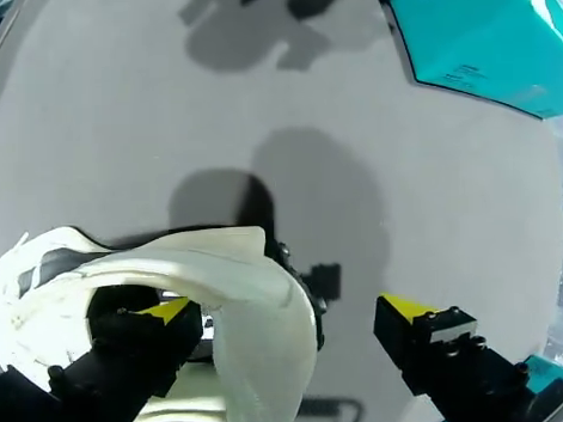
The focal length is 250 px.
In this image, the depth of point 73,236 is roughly 147 millimeters.
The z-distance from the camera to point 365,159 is 180 millimeters.
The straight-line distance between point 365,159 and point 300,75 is 81 millimeters.
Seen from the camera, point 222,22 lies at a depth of 168 millimeters.
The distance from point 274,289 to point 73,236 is 169 millimeters.
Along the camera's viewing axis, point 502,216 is 197 millimeters out.
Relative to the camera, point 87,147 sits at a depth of 157 millimeters.
